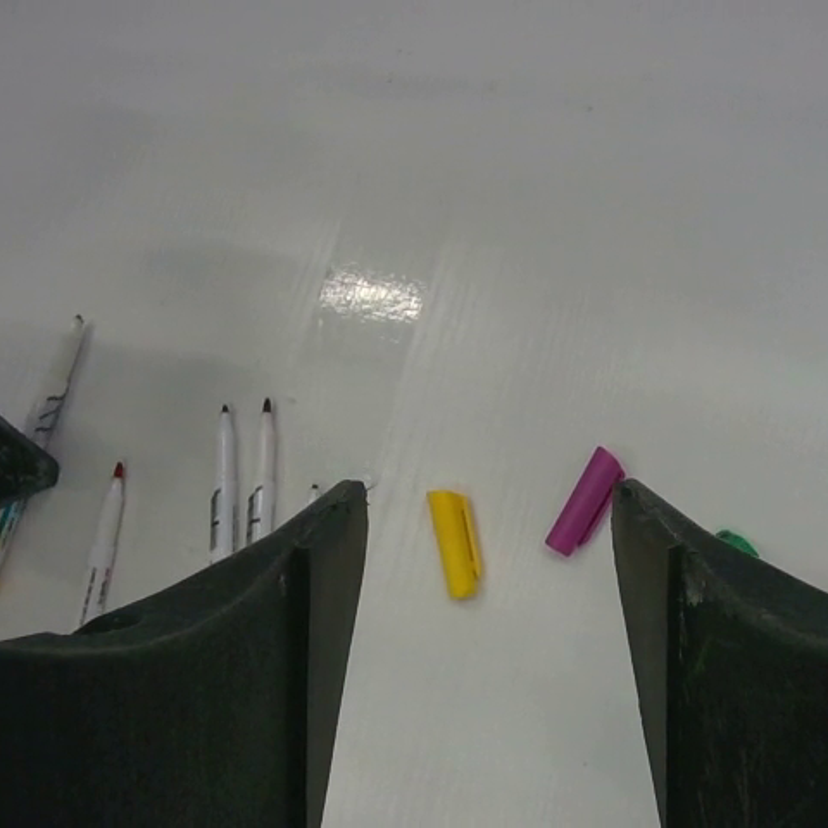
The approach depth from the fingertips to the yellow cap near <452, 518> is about 2.1 inches.
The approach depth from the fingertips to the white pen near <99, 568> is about 1.9 inches.
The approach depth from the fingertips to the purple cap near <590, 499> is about 2.1 inches.
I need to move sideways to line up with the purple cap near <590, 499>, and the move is 1.5 inches right.
